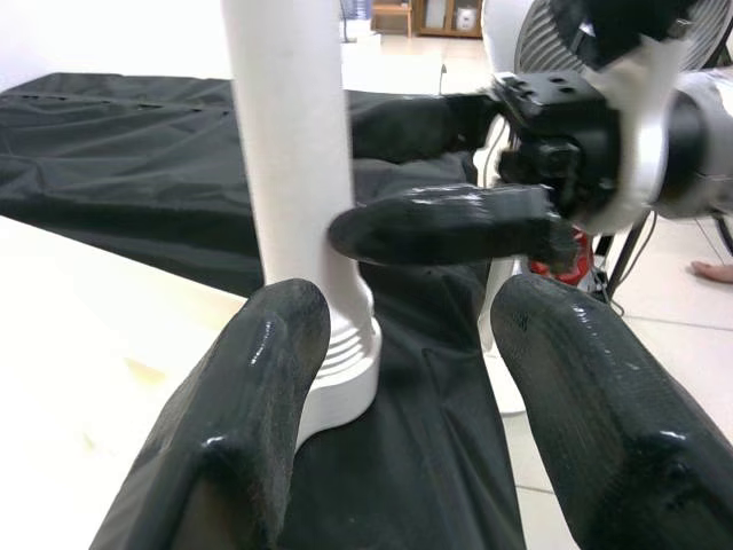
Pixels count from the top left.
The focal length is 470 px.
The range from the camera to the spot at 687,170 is 183 mm.
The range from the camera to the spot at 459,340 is 241 mm.
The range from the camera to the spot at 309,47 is 142 mm.
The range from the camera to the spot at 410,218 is 140 mm.
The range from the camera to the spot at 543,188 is 149 mm.
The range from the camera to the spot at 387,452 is 192 mm.
